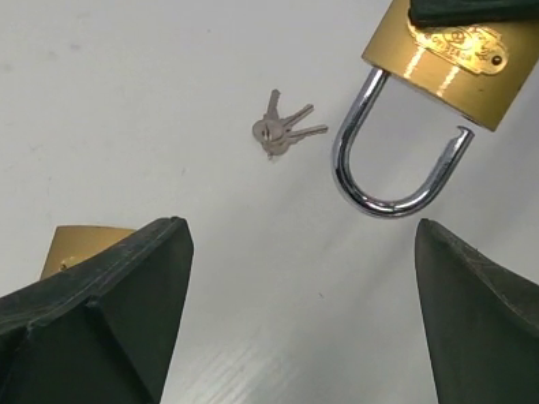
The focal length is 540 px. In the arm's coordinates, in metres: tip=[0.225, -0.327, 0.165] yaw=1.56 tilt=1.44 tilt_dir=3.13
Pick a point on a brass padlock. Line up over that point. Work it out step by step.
Brass padlock: at (476, 67)
Spot straight below the gripper: (298, 350)
Error right in the image ≈ 0.051 m
Error up in the image ≈ 0.045 m
Image right, in the arm's axes = (cos(yaw), sin(yaw)) = (cos(1.56), sin(1.56)) = (0.011, 1.000)
Image up, in the arm's axes = (-sin(yaw), cos(yaw)) = (-1.000, 0.011)
Move = error right × image right + error up × image up = 0.051 × (0.011, 1.000) + 0.045 × (-1.000, 0.011) = (-0.044, 0.051) m
New position = tip + move = (0.225, -0.327) + (-0.044, 0.051) = (0.181, -0.276) m
Length of the move = √((-0.044)² + 0.051²) = 0.067 m
Lined up already (within 0.02 m)? 0.067 ≥ 0.02, so no
